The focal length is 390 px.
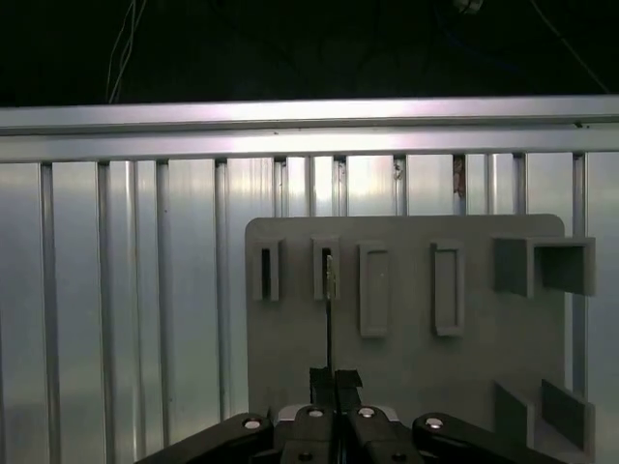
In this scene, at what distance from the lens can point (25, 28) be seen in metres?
1.095

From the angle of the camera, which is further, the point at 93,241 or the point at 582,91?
the point at 582,91

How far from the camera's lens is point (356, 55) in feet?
3.491

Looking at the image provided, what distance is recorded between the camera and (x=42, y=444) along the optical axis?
0.858ft

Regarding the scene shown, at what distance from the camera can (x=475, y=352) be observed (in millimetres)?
247

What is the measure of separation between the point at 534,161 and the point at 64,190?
0.316 meters

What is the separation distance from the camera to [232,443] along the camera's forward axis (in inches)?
3.83

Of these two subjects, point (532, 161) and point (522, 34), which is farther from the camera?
point (522, 34)

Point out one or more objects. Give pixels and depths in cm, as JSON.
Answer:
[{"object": "grey fixture tray", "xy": [406, 388], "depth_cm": 24.9}, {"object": "ribbed aluminium table", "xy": [127, 291], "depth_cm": 25.9}]

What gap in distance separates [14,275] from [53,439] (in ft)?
0.381

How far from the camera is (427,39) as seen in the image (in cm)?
106.3

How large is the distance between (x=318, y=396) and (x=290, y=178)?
0.155 meters

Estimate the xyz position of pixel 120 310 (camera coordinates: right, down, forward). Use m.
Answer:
(-0.127, 0.050, 0.259)

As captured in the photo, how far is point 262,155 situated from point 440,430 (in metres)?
0.198

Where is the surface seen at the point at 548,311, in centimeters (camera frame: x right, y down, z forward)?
(15.7, 4.8, 24.7)

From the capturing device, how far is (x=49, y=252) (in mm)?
260

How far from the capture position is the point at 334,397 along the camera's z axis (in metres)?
0.134

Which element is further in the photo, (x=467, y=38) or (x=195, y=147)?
(x=467, y=38)
